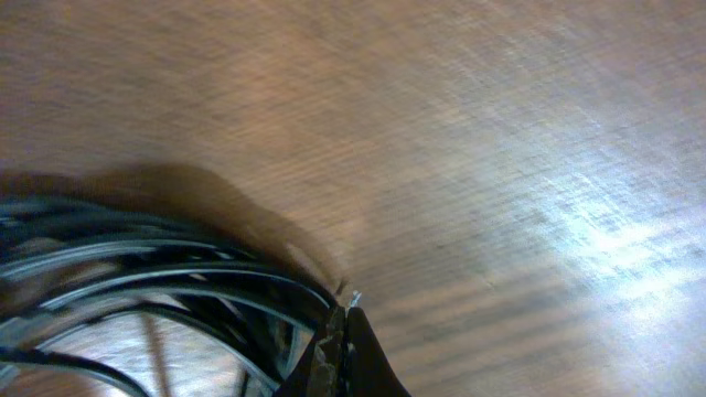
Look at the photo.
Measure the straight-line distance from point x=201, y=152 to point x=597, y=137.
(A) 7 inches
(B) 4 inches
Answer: (B) 4 inches
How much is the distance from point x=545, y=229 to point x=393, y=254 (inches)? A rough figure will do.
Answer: 2 inches
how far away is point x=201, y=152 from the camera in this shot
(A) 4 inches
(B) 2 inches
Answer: (A) 4 inches
